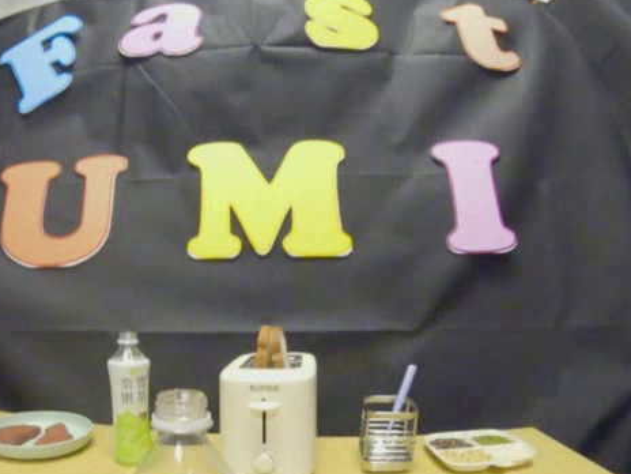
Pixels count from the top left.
[request] Does the camera see the spot at pixel <87, 168> at a greater distance than the cream toaster seen at <268, 417>? Write 1 for yes and 0 for no.
[reply] 1
[request] Does the camera see the spot at pixel <105, 125> at a greater distance than the metal holder seen at <388, 432>? Write 1 for yes and 0 for no.
[reply] 1
[request] Does the camera see the spot at pixel <245, 165> at a greater distance than the green plate seen at <34, 435>? Write 1 for yes and 0 for no.
[reply] 1
[request] Does the camera see the spot at pixel <291, 444> at a greater distance than the spot at pixel <449, 153>? Write 1 for yes and 0 for no.
[reply] 0
